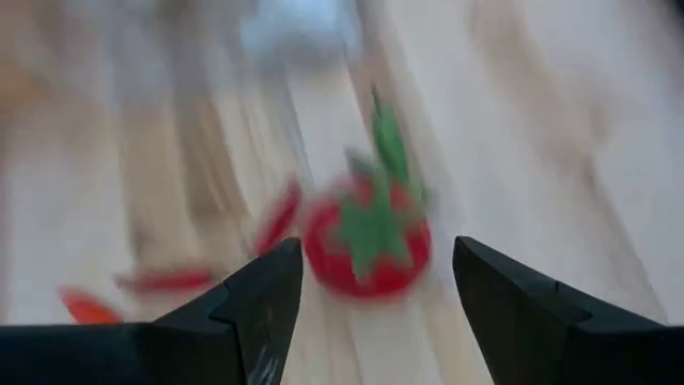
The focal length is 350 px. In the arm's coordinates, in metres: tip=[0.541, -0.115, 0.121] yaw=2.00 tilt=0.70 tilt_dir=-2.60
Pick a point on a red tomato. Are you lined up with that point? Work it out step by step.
Red tomato: pixel (368, 237)
Going straight down, the gripper lands at: (379, 272)
Offset right in the picture: about -0.005 m
Offset up in the picture: about 0.016 m
Picture right, in the arm's axes = (cos(yaw), sin(yaw)) = (cos(2.00), sin(2.00)) = (-0.416, 0.909)
Picture up, in the arm's axes = (-sin(yaw), cos(yaw)) = (-0.909, -0.416)
Move = offset right * picture right + offset up * picture up = -0.005 * (-0.416, 0.909) + 0.016 * (-0.909, -0.416) = (-0.012, -0.011) m
Goal = tip + move = (0.541, -0.115) + (-0.012, -0.011) = (0.529, -0.126) m
Length of the move = sqrt((-0.012)^2 + (-0.011)^2) = 0.016 m
Lined up (within 0.02 m)? 0.016 < 0.02, so yes
